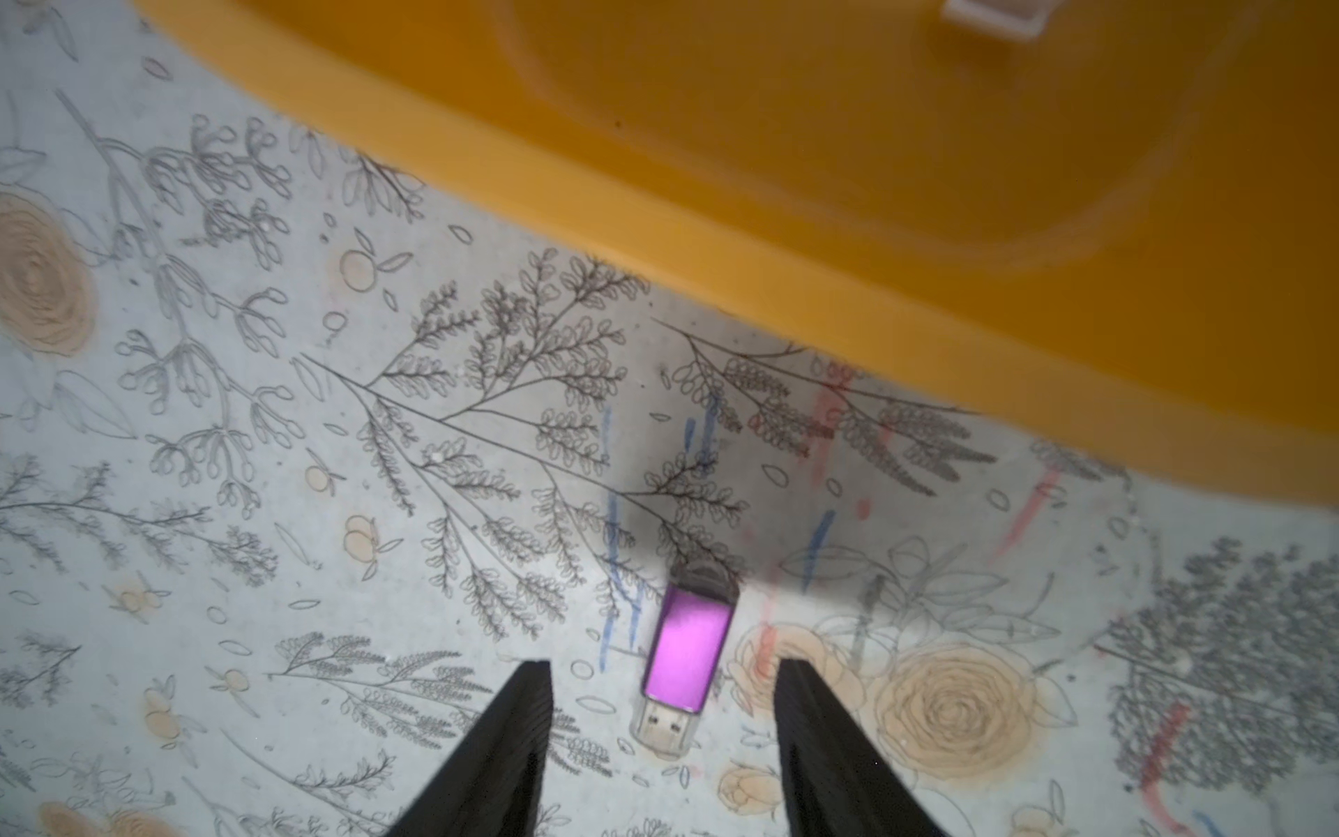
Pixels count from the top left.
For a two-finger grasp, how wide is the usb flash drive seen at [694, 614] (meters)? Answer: 0.017
